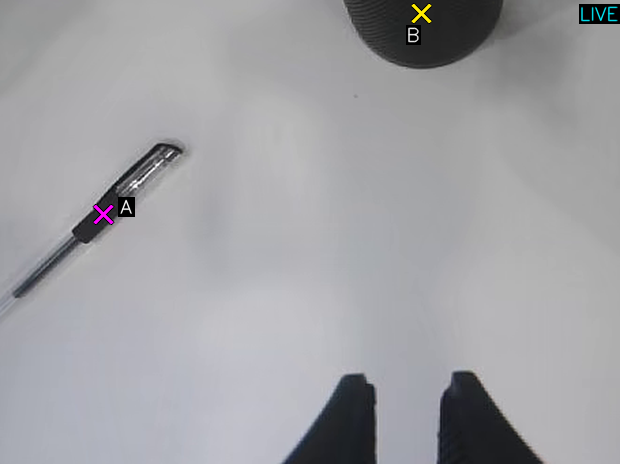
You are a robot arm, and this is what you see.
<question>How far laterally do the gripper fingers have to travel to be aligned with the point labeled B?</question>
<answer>Right 11mm</answer>
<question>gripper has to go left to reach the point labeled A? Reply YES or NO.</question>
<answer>YES</answer>
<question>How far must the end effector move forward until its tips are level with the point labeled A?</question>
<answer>223mm</answer>
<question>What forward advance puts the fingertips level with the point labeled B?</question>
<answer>182mm</answer>
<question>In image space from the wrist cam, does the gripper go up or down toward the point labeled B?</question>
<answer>Up</answer>
